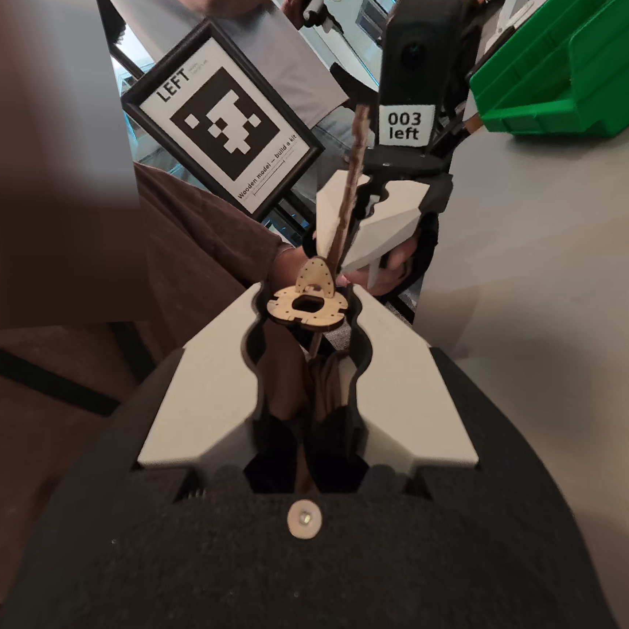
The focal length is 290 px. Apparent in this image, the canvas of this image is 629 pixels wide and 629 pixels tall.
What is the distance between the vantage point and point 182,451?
63 mm

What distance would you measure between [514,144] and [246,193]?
0.459m

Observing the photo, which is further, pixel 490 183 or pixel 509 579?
pixel 490 183

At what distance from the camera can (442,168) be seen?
207 mm

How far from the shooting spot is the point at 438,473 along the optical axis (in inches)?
2.37

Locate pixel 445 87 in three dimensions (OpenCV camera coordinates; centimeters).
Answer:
(8.7, -15.1, 19.8)

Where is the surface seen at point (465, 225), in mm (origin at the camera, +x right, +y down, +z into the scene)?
(193, -113, 380)

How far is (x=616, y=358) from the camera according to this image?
16.9 centimetres

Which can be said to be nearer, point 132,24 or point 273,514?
point 273,514

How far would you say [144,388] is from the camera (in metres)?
0.078

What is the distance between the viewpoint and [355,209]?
0.618 feet

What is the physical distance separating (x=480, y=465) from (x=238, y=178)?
0.643 m

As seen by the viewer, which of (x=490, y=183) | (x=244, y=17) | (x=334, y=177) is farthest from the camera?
(x=244, y=17)

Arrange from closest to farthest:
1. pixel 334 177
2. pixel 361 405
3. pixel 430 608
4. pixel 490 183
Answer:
pixel 430 608 < pixel 361 405 < pixel 334 177 < pixel 490 183

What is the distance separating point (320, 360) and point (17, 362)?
0.338 m

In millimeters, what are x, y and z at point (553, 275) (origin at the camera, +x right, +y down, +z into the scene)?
(188, -30, 235)

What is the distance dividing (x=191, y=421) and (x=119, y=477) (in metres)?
0.017

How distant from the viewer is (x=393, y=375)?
0.083 m

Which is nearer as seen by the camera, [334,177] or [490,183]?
[334,177]

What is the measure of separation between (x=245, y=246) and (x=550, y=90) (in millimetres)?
471

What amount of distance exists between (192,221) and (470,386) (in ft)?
1.275

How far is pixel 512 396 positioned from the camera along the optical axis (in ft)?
0.646

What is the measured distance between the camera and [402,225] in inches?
6.22
